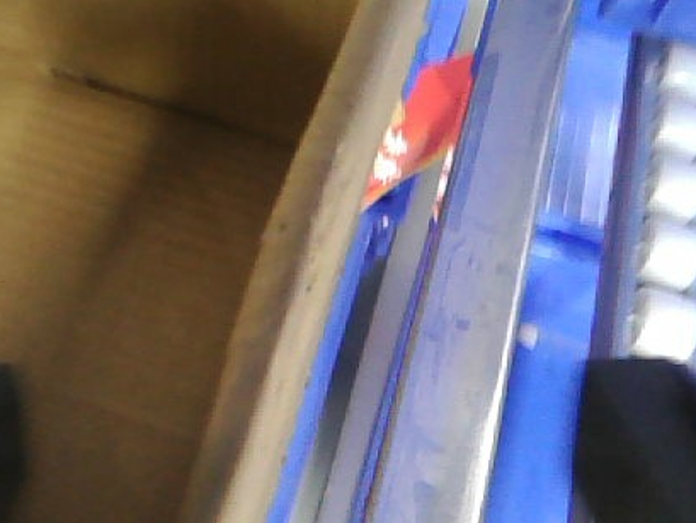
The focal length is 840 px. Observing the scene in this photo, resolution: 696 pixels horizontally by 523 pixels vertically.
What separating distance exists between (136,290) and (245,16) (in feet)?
0.362

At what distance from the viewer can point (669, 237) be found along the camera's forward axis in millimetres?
397

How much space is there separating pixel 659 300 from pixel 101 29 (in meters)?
0.265

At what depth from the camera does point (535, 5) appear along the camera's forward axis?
1.311 feet

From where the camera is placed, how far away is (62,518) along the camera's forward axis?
28.0 centimetres

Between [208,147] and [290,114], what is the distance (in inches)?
1.51

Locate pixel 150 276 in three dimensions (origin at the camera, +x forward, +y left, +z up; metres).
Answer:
(0.318, 0.075, -0.006)

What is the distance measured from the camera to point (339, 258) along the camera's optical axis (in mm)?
117

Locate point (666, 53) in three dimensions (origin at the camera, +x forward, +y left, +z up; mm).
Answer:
(449, -166, 110)

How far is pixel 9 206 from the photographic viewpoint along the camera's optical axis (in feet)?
1.055

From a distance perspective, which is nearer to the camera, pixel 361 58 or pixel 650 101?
pixel 361 58

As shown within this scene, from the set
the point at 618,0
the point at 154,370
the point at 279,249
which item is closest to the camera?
the point at 279,249

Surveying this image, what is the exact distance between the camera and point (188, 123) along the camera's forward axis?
35.3cm

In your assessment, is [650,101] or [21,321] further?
[650,101]

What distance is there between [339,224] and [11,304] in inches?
8.97

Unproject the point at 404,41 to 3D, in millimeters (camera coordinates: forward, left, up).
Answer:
(130, -9, 34)

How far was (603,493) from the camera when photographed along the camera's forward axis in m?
0.122

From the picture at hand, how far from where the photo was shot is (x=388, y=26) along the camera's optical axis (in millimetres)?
122

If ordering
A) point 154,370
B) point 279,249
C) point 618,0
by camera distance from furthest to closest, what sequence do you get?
point 618,0
point 154,370
point 279,249

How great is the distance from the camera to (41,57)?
0.349 m

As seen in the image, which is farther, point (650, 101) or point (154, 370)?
point (650, 101)

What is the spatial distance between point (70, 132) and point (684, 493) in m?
0.294

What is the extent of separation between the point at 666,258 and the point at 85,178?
0.842 feet
